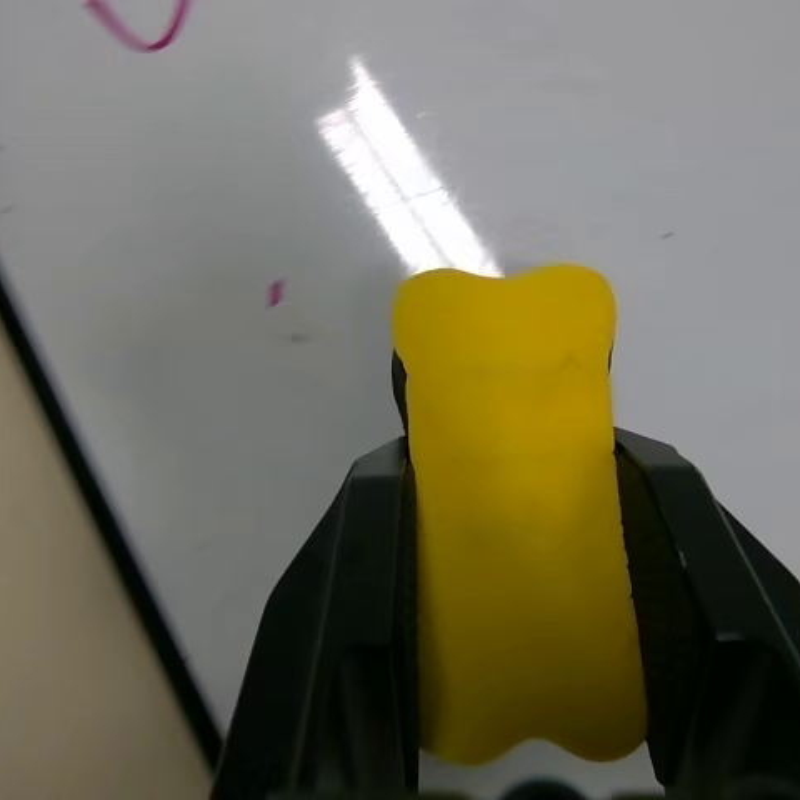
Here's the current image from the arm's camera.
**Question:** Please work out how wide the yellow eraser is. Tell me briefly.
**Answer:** 2.4cm

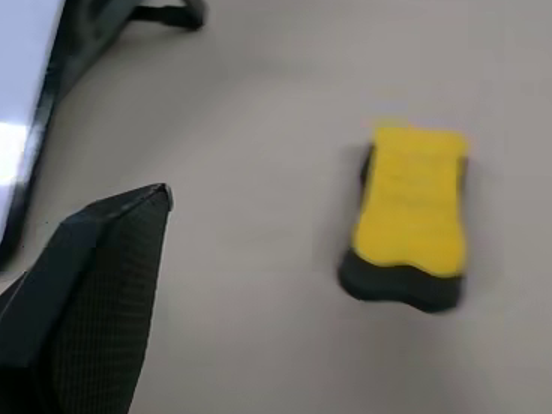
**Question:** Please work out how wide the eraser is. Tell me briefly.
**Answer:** 3.4cm

